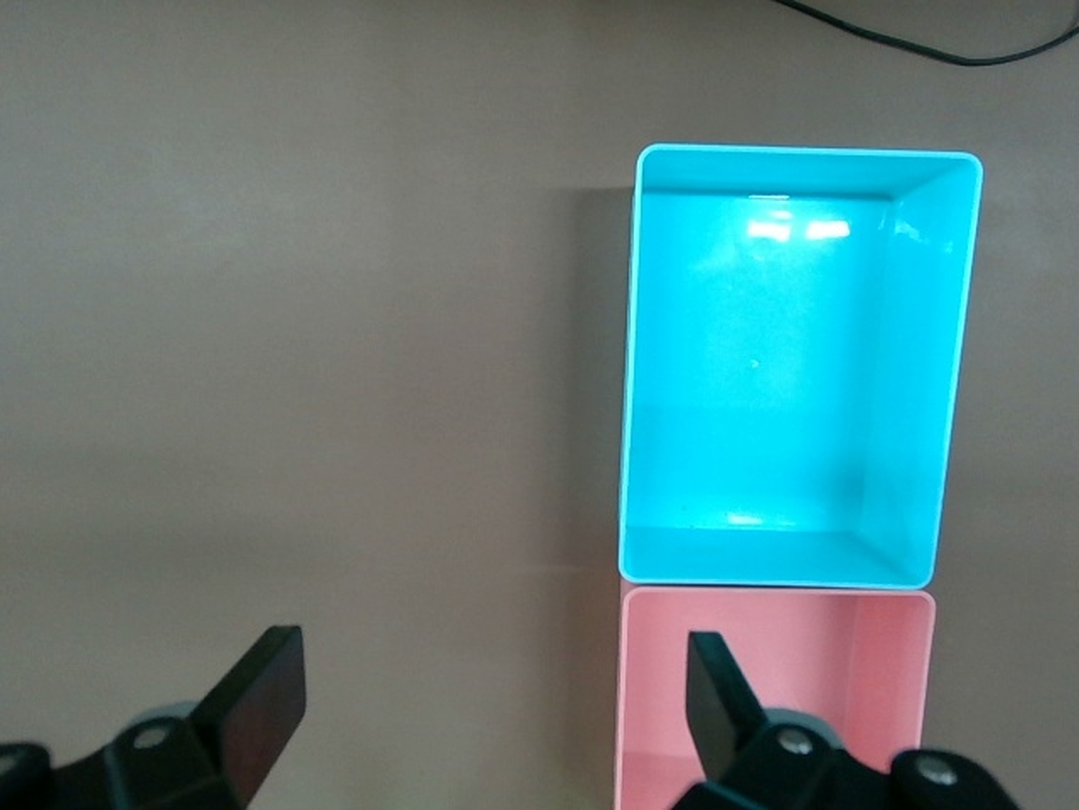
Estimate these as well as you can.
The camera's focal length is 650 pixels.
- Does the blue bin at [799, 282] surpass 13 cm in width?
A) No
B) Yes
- B
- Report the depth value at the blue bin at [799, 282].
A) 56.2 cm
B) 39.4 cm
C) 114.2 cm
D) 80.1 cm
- A
